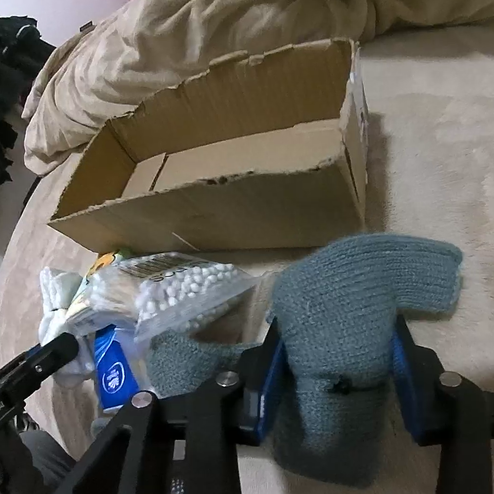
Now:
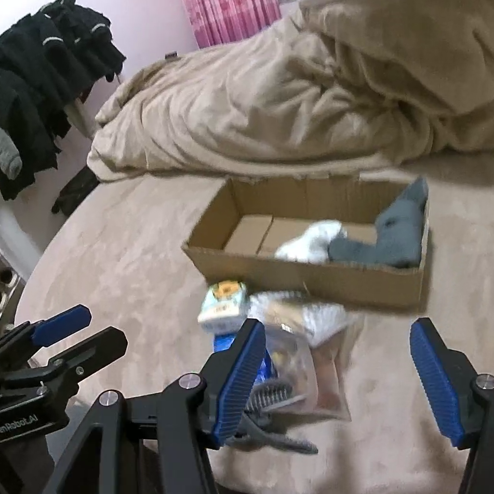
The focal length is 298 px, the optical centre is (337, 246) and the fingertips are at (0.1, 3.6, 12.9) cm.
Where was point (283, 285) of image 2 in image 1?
[159, 243]
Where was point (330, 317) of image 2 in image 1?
[197, 287]
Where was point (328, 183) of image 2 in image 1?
[212, 80]
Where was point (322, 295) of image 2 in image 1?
[212, 248]
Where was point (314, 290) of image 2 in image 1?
[199, 241]
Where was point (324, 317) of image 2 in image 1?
[181, 290]
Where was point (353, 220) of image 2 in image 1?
[263, 129]
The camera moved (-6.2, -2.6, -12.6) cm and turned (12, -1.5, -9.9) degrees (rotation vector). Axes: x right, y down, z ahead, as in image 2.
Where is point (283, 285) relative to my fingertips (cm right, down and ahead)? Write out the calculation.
Match in image 1: (159, 243)
Lens distortion: too large to triangulate
Estimated depth ≈ 30.0 cm
Right of the camera = (x - centre x) * depth / focal length = (283 - 337) * 30.0 / 298 = -5.4 cm
Down from the camera = (y - centre y) * depth / focal length = (285 - 246) * 30.0 / 298 = 3.9 cm
Offset = (right, down, depth) - fingertips = (-5.4, 3.9, 30.0) - (0.1, 3.6, 12.9) = (-5.5, 0.3, 17.1) cm
If I closed now, would that point be between the fingertips? no
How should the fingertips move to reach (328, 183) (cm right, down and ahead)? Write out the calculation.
Match in image 1: (212, 80)
Lens distortion: too large to triangulate
Estimated depth ≈ 34.3 cm
Right of the camera = (x - centre x) * depth / focal length = (328 - 337) * 34.3 / 298 = -1.0 cm
Down from the camera = (y - centre y) * depth / focal length = (183 - 246) * 34.3 / 298 = -7.3 cm
Offset = (right, down, depth) - fingertips = (-1.0, -7.3, 34.3) - (0.1, 3.6, 12.9) = (-1.1, -10.9, 21.4) cm
If I closed now, would that point be between the fingertips? no
